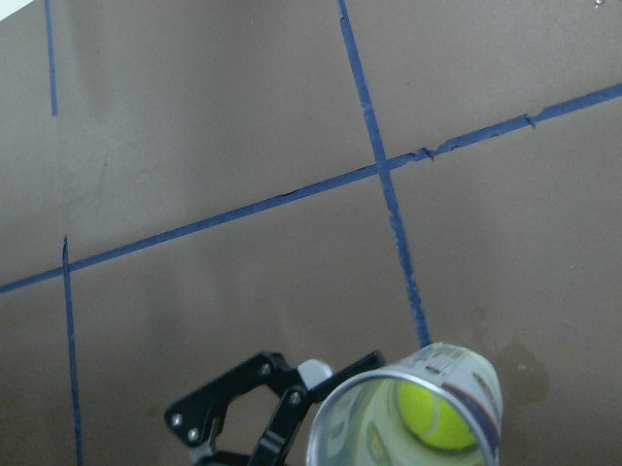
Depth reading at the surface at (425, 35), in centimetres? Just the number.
41.3
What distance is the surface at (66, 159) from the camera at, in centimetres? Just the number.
56.8
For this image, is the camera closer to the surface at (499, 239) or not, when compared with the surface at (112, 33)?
Yes
